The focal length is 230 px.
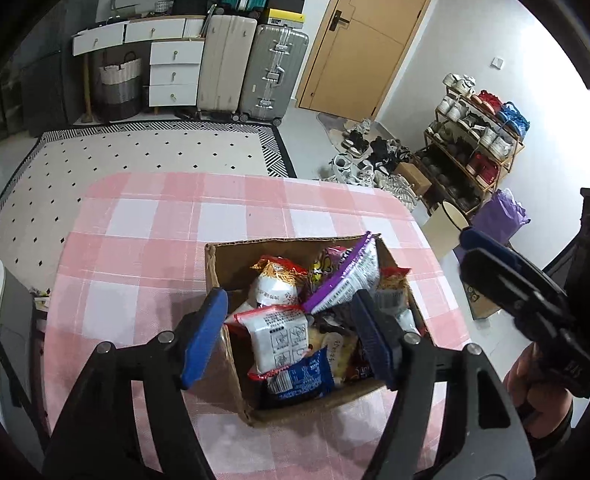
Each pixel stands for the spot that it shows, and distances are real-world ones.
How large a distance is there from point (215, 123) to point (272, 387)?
1923mm

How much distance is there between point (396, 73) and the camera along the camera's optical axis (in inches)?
79.93

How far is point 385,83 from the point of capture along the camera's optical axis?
2.15 m

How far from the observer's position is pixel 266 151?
5.146 ft

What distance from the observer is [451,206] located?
128.2 centimetres

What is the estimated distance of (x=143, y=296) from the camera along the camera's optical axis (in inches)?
10.45

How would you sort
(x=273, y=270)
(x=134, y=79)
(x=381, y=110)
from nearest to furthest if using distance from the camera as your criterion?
(x=273, y=270) → (x=134, y=79) → (x=381, y=110)

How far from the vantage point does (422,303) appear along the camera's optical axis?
40.8 cm

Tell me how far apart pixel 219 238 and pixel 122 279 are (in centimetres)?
17.5

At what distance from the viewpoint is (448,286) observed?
467mm

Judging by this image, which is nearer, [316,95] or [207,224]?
[207,224]

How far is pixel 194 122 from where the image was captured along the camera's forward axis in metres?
1.58

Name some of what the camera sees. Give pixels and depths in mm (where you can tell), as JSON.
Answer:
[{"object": "cardboard box", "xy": [236, 375]}, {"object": "red-edged packet", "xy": [275, 336], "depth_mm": 202}]

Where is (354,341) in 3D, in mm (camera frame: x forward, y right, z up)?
(265, 75, -128)

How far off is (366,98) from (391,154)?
930mm

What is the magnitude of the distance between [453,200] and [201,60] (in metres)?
2.27

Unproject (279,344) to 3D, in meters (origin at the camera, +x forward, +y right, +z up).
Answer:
(0.204, -0.015, -0.100)

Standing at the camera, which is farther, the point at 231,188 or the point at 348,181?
the point at 348,181
